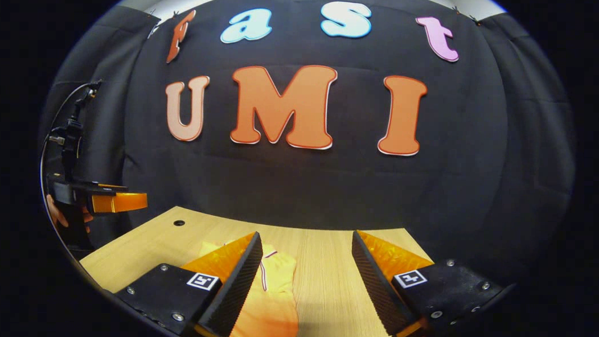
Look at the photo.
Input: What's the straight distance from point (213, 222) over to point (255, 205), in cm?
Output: Looks like 21 centimetres.
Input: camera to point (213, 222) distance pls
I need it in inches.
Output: Roughly 26 inches.
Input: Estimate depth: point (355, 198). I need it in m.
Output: Point (355, 198) sits about 0.61 metres away.
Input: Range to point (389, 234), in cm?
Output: Somewhere near 61 centimetres.
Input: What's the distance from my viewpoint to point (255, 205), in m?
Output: About 0.68 metres from the camera.
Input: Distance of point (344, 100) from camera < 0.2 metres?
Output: nope
